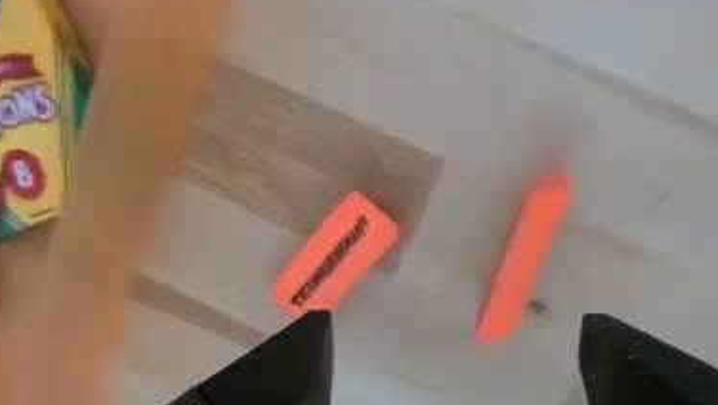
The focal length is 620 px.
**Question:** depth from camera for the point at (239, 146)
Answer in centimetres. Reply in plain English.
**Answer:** Along the camera's viewing axis, the point at (239, 146) is 22.0cm out.

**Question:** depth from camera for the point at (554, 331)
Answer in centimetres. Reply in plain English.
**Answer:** Along the camera's viewing axis, the point at (554, 331) is 21.0cm out.

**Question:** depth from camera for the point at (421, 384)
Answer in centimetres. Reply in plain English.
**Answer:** Along the camera's viewing axis, the point at (421, 384) is 23.0cm out.

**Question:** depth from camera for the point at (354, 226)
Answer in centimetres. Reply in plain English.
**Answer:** Along the camera's viewing axis, the point at (354, 226) is 20.7cm out.

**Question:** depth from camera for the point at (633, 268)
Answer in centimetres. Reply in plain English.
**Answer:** Along the camera's viewing axis, the point at (633, 268) is 19.7cm out.

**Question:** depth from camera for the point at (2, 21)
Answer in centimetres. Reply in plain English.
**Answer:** Along the camera's viewing axis, the point at (2, 21) is 21.0cm out.

